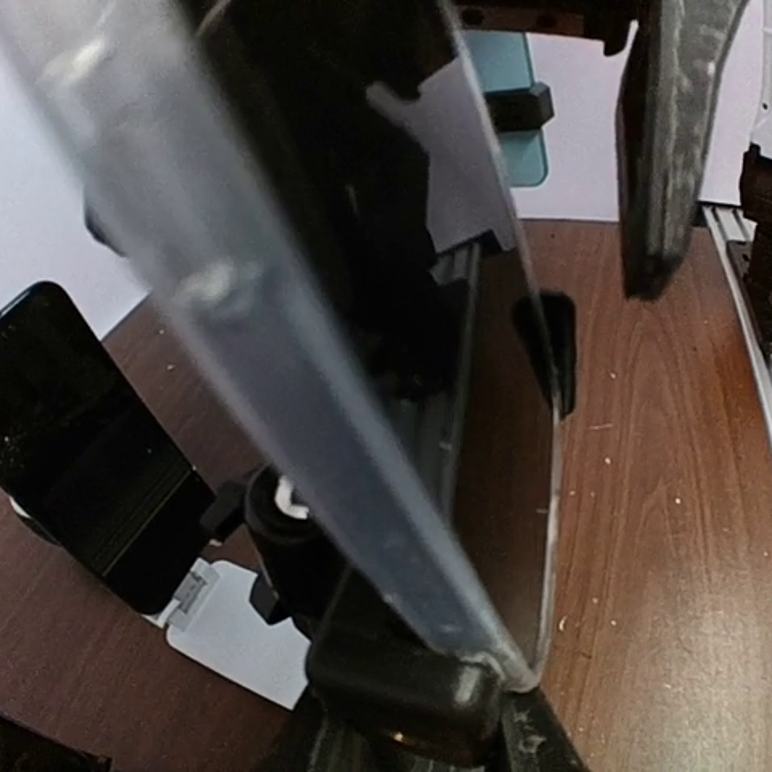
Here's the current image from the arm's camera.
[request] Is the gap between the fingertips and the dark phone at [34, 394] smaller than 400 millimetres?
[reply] yep
